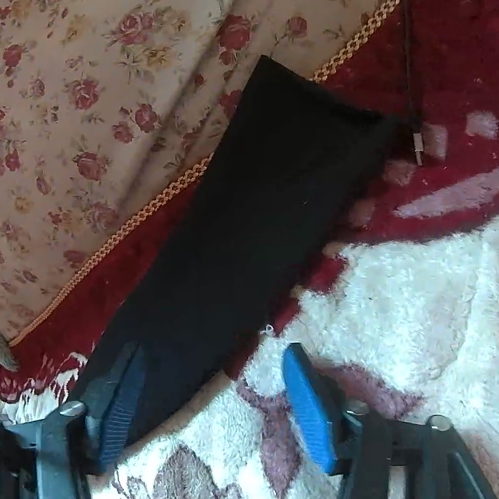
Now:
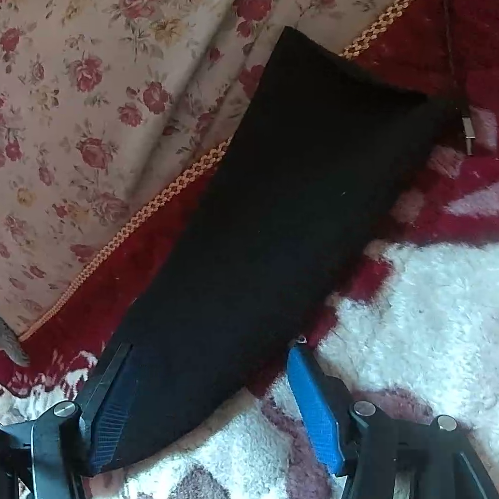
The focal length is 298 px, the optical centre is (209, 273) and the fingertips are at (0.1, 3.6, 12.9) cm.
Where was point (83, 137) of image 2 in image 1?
[79, 151]
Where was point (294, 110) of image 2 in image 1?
[266, 131]
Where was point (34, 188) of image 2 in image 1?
[31, 197]
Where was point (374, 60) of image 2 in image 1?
[340, 84]
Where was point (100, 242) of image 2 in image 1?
[91, 249]
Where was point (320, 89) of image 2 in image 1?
[290, 112]
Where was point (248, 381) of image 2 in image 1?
[224, 365]
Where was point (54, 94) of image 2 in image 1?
[54, 111]
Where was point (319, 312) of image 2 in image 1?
[284, 302]
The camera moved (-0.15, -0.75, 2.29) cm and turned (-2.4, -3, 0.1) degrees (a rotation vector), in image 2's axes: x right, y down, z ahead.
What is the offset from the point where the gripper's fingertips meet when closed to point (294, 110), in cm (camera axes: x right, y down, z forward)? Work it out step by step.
Match in image 1: (266, 131)
Lens distortion: too large to triangulate
Depth by eye ≈ 13.3 cm
Right of the camera ≈ 4.4 cm
Down from the camera ≈ -8.5 cm
From the fingertips = (right, down, depth) - fingertips = (4.4, -8.5, 13.3) - (0.1, 3.6, 12.9) = (4.3, -12.1, 0.4) cm
Would closing now pinch that exact spot? no
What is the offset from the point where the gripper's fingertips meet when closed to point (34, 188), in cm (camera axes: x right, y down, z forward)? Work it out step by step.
Match in image 1: (31, 197)
Lens distortion: too large to triangulate
Depth by eye ≈ 23.4 cm
Right of the camera ≈ -16.3 cm
Down from the camera ≈ -7.9 cm
From the fingertips = (right, down, depth) - fingertips = (-16.3, -7.9, 23.4) - (0.1, 3.6, 12.9) = (-16.4, -11.5, 10.5) cm
Would closing now pinch that exact spot? no
